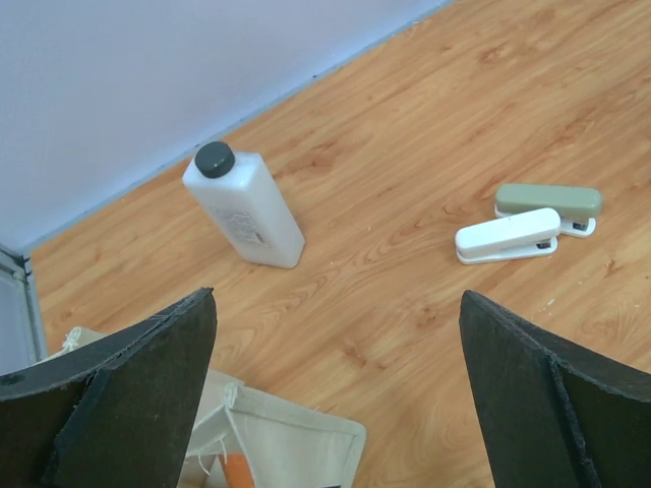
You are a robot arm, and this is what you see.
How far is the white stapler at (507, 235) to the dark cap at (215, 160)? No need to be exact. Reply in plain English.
~30 cm
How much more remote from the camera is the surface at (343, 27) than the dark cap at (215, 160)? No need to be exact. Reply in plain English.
Roughly 29 cm farther from the camera.
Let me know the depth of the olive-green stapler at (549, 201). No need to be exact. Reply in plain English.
45 cm, roughly.
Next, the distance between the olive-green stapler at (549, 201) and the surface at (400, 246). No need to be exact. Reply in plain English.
I get 17 cm.
